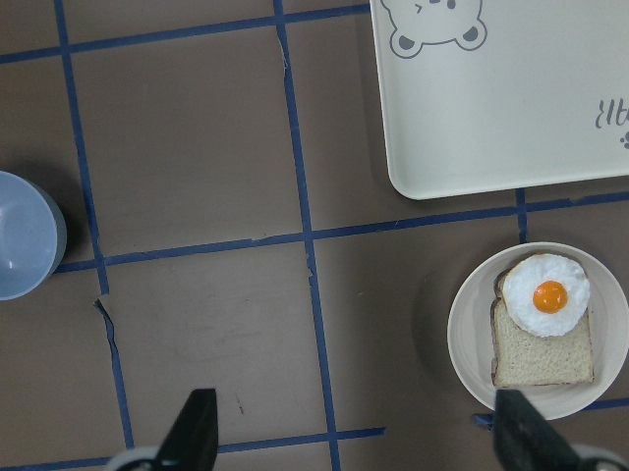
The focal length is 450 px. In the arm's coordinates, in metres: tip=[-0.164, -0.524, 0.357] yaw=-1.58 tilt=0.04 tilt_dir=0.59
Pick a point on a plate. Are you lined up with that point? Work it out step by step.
Plate: at (470, 347)
Going straight down, the gripper lands at: (334, 262)
Error right in the picture ≈ 0.155 m
Error up in the picture ≈ -0.099 m
Picture right, in the arm's axes = (cos(yaw), sin(yaw)) = (cos(-1.58), sin(-1.58)) = (-0.009, -1.000)
Picture up, in the arm's axes = (-sin(yaw), cos(yaw)) = (1.000, -0.009)
Move = error right · picture right + error up · picture up = 0.155 · (-0.009, -1.000) + (-0.099) · (1.000, -0.009) = (-0.100, -0.154) m
Target = tip + move = (-0.164, -0.524) + (-0.100, -0.154) = (-0.264, -0.678) m
Distance to move = √((-0.100)² + (-0.154)²) = 0.184 m
Lined up (within 0.02 m)? 0.184 ≥ 0.02, so no
